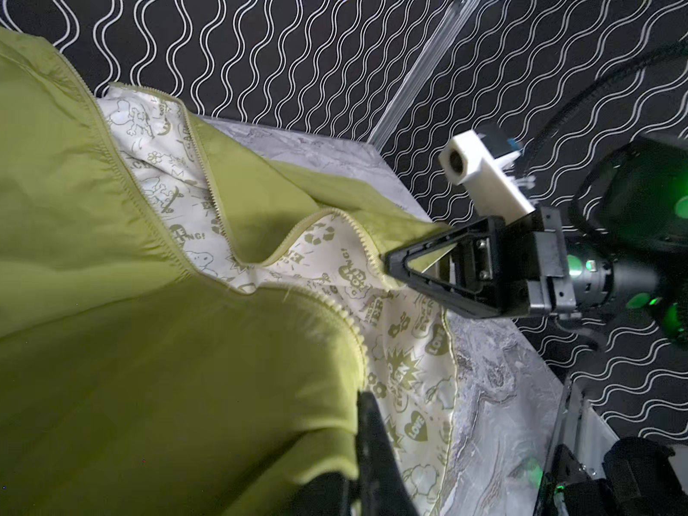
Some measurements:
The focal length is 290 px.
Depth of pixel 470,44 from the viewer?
about 64.4 cm
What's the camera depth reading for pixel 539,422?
about 47.7 cm
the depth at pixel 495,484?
about 36.4 cm
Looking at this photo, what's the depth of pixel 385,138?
about 84.2 cm
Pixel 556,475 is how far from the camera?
about 41.7 cm
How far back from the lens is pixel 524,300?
about 17.3 cm
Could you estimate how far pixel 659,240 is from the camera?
about 17.8 cm
